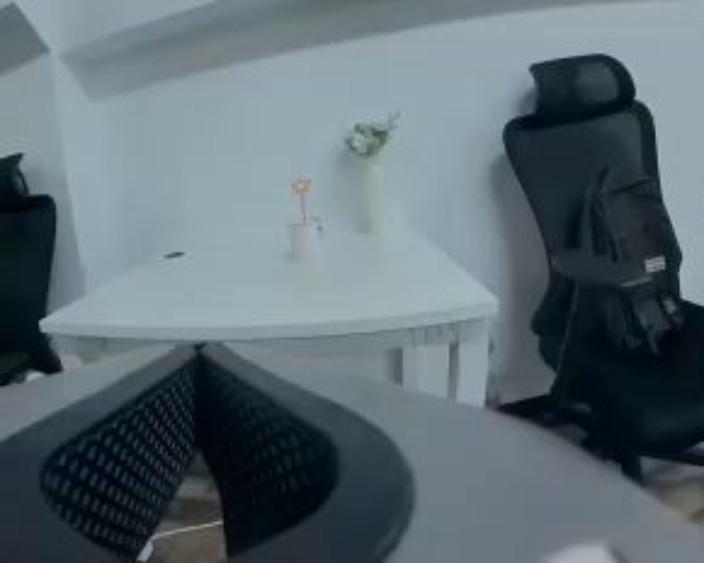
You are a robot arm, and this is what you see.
Find the real distance, not the image one, between the point at (54, 139) and the point at (103, 32). Give it in mm. Answer in JSON.
Answer:
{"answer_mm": 368}
Give me the depth of the point at (103, 32). Give it in mm. Answer in JSON.
Answer:
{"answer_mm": 707}
Between the point at (506, 382) and the point at (316, 350), what's the distance (mm)? Answer in JSON.
Answer:
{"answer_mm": 962}
Estimate the distance between the camera and the point at (243, 59). Give it in mm. Answer in JSON.
Answer:
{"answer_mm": 926}
I need to know: is the point at (108, 86) nearer the camera than the point at (54, 139) is? Answer in JSON.
Answer:
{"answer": false}
Say the depth of the point at (83, 212). Give it in mm. Answer in JSON.
Answer:
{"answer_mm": 887}
Need depth of the point at (506, 382) from the camera. Give it in mm. Answer in JSON.
Answer:
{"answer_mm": 1356}
How far off is the point at (316, 350) from whoever took this picture (mm)? Answer in JSON.
Answer:
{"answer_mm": 627}
